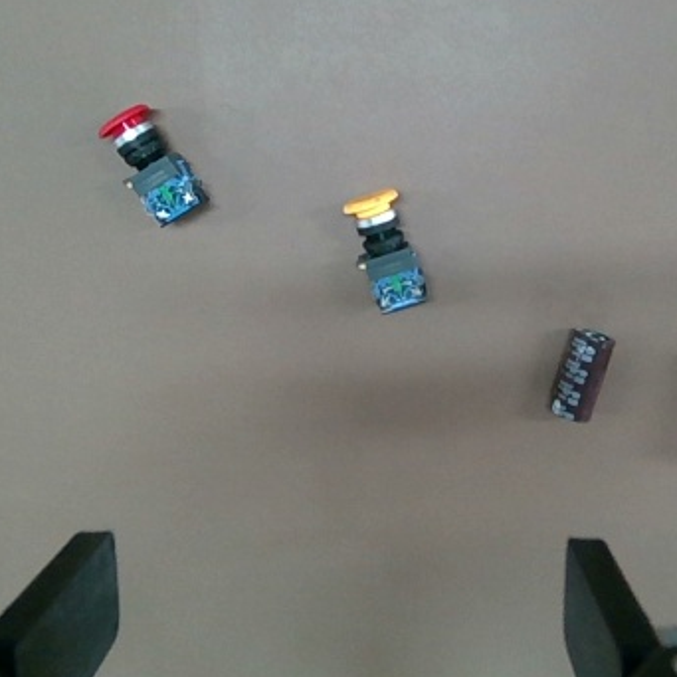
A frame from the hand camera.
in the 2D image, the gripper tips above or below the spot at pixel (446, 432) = Below.
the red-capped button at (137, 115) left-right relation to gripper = Left.
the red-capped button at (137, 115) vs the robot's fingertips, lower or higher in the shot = Higher.
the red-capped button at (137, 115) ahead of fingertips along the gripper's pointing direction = 36.3 cm.
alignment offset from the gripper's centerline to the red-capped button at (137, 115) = Left 15.9 cm and up 12.7 cm.
